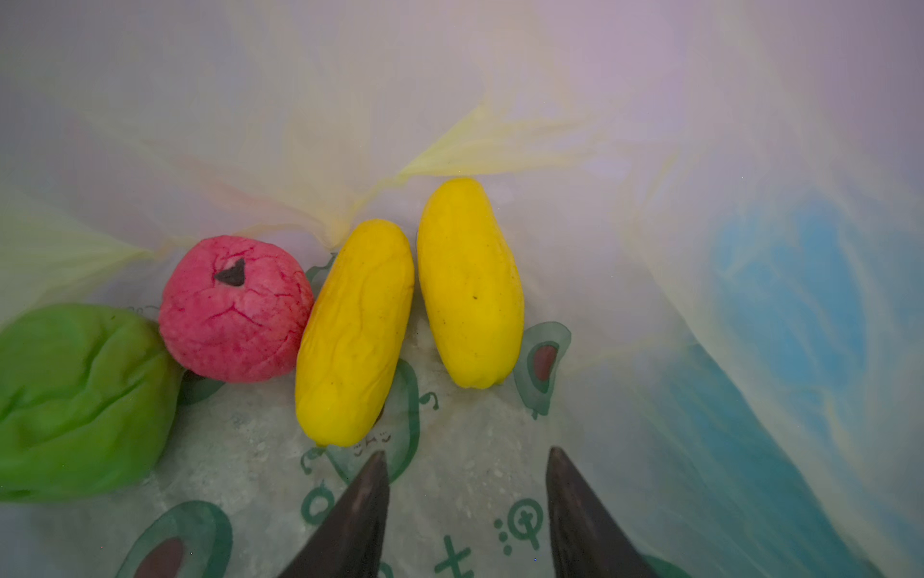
(1) Suppose a hand presses on the camera-view left side of the green fruit at column 91, row 374 and shoves it sideways; will the green fruit at column 91, row 374 go away from the gripper or toward the gripper?
Solution: toward the gripper
(2) If the robot visits the yellow oblong fruit at column 357, row 321 first and then the green fruit at column 91, row 374, which way does it travel between them, left or right?
Solution: left
(3) Which direction, right or left, do you sweep the yellow oblong fruit at column 357, row 321 to get it closer to the gripper, as the camera sees it?
Solution: right
(4) If the camera had to dodge the bag at column 688, row 145, which way should it dodge, right or left?
Solution: left
